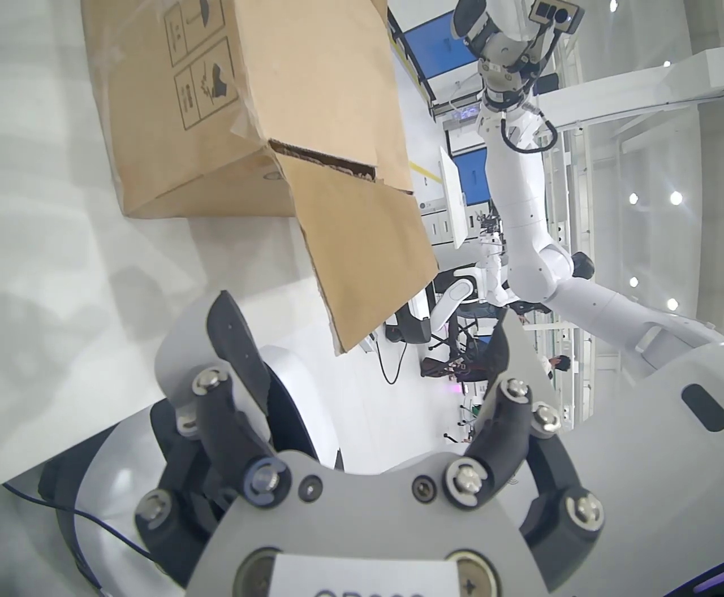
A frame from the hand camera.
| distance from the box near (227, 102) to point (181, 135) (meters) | 0.045 |
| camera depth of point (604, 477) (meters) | 0.259 |
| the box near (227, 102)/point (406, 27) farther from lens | point (406, 27) |
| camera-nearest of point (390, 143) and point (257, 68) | point (257, 68) |
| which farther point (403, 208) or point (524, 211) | point (524, 211) |
